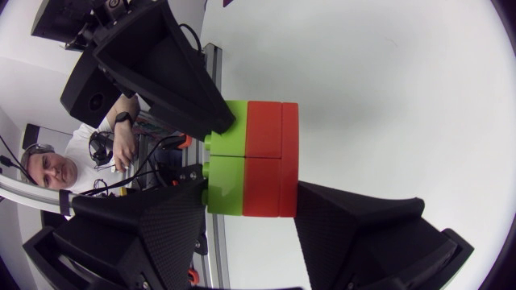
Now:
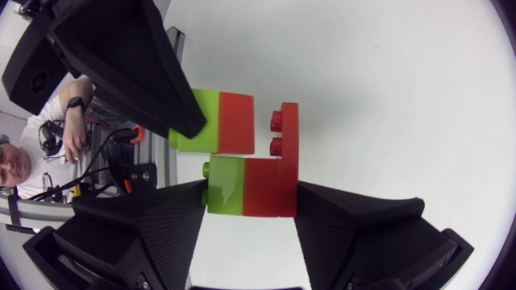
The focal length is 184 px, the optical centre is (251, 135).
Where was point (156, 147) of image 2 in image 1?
[202, 150]
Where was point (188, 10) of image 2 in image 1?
[221, 26]
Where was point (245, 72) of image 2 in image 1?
[278, 79]
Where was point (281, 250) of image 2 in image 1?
hidden
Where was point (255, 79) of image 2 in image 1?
[286, 84]
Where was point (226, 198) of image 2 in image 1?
moved
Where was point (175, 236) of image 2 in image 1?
on the gripper
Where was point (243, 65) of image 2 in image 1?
[275, 73]
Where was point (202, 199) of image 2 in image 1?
on the gripper
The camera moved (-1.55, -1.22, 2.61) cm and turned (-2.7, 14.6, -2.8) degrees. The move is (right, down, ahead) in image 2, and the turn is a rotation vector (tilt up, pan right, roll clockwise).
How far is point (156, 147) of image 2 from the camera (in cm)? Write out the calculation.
Match in image 1: (202, 150)
Lens distortion: too large to triangulate
Depth ~ 24.5 cm
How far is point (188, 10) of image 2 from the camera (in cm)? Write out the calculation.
Match in image 1: (221, 26)
Lens distortion: too large to triangulate
Depth ~ 36.6 cm
